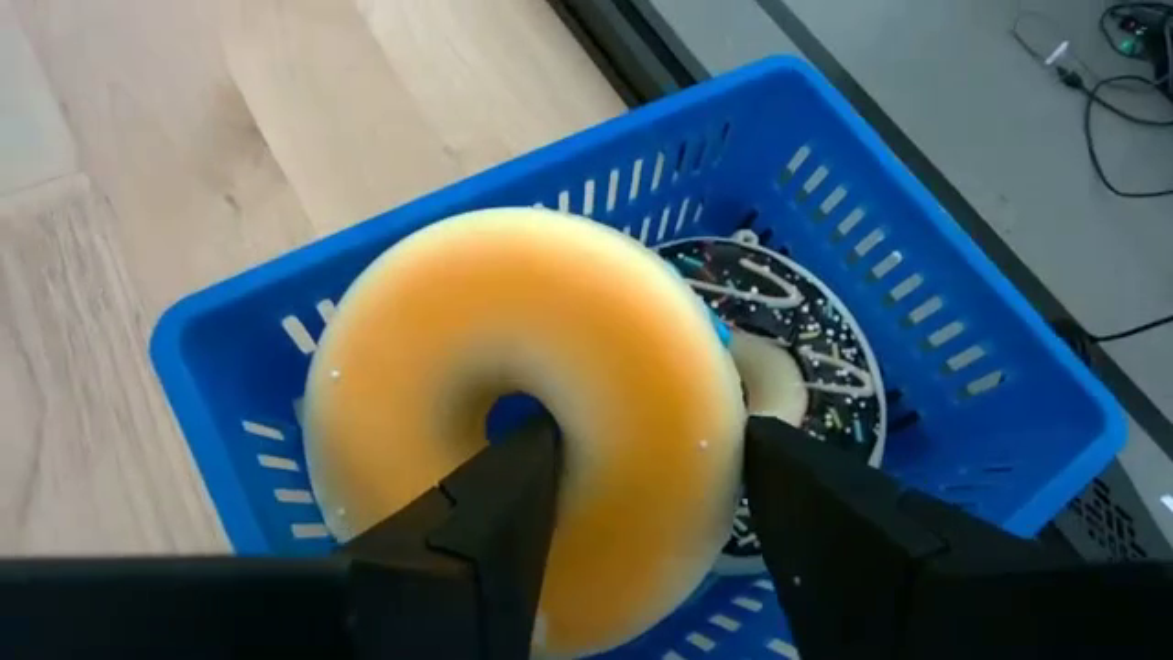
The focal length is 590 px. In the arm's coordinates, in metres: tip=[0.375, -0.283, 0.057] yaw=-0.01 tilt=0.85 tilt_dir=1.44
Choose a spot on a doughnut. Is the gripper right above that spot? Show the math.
Doughnut: pixel (519, 301)
Going straight down, the gripper lands at: (646, 432)
Error right in the picture ≈ -0.025 m
Error up in the picture ≈ 0.016 m
Picture right, in the arm's axes = (cos(yaw), sin(yaw)) = (cos(-0.01), sin(-0.01)) = (1.000, -0.010)
Picture up, in the arm's axes = (-sin(yaw), cos(yaw)) = (0.010, 1.000)
Move = error right · picture right + error up · picture up = -0.025 · (1.000, -0.010) + 0.016 · (0.010, 1.000) = (-0.025, 0.016) m
Goal = tip + move = (0.375, -0.283) + (-0.025, 0.016) = (0.350, -0.267) m
Length of the move = √((-0.025)² + 0.016²) = 0.030 m
Lined up (within 0.02 m)? 0.030 ≥ 0.02, so no
